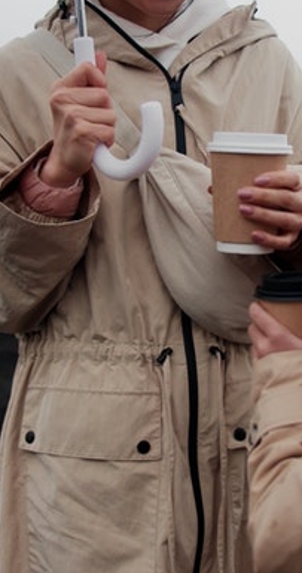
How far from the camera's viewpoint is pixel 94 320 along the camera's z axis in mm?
1463

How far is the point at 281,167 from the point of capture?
4.21 ft

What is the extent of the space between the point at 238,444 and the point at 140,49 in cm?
57

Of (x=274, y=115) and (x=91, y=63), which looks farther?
(x=274, y=115)

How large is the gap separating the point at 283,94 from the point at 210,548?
0.68m

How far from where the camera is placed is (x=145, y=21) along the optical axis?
154 cm

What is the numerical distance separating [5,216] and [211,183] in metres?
0.27

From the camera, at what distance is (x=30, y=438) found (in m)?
1.49

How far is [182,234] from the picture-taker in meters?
1.39

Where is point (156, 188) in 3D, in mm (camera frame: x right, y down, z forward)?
(8, -129, 1399)

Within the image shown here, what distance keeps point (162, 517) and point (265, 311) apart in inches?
13.5

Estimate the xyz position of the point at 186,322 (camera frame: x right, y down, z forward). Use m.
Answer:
(0.05, 0.05, 1.45)

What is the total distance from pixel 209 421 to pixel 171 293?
18 centimetres

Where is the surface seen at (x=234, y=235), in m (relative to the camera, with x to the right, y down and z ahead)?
(0.10, -0.06, 1.29)

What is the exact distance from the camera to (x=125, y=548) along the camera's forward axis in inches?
56.1

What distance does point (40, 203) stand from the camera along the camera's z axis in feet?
4.51

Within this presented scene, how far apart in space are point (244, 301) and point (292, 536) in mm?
418

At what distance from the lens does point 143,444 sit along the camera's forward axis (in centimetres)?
142

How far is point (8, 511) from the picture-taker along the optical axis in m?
1.52
